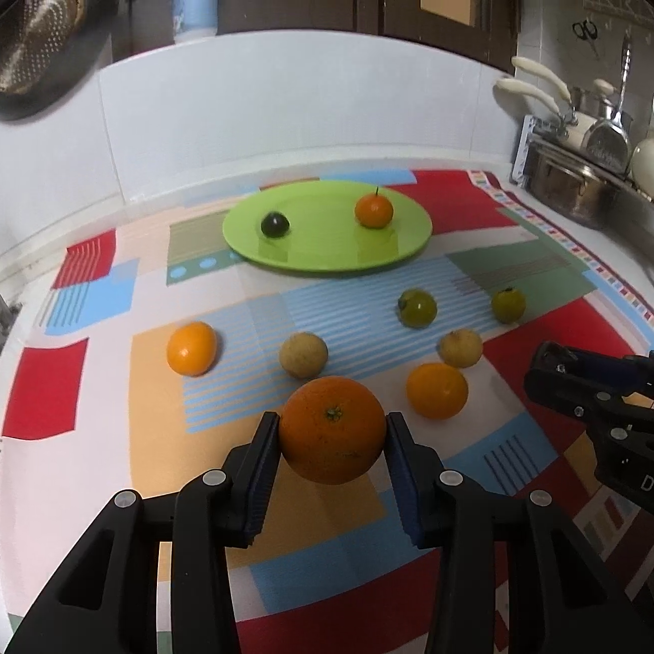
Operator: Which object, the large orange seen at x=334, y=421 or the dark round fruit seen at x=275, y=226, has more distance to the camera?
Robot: The dark round fruit
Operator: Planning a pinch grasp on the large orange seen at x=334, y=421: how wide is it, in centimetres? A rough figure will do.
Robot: 4cm
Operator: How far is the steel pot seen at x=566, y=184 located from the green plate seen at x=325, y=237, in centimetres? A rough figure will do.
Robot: 48cm
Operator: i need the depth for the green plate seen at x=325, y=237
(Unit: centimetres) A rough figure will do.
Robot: 30cm
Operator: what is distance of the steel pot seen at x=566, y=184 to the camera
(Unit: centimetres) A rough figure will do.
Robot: 39cm
